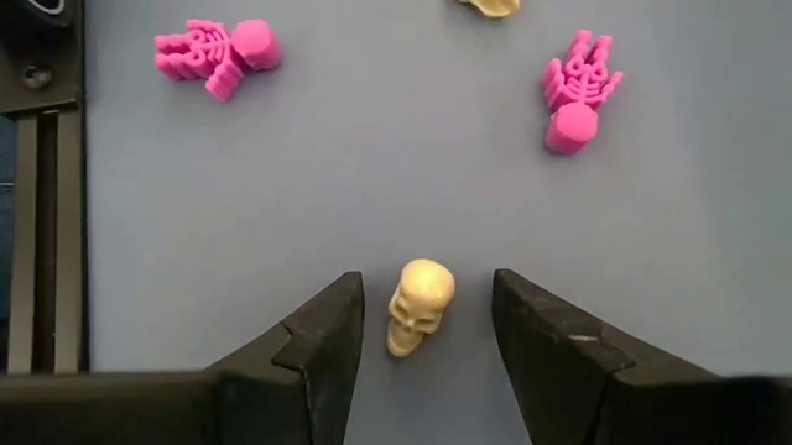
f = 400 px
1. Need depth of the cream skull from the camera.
approximately 9.9 cm
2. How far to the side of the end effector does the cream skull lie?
left by 0.4 cm
